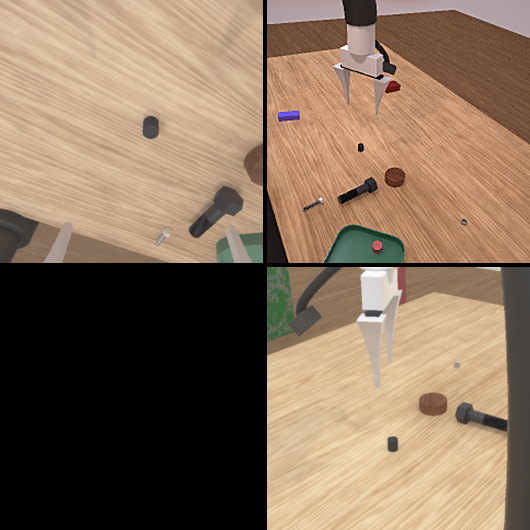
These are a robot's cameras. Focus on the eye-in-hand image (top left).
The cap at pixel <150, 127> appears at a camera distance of 203 mm.
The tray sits 389 mm from the gripper's fingertips.
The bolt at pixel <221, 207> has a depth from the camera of 259 mm.
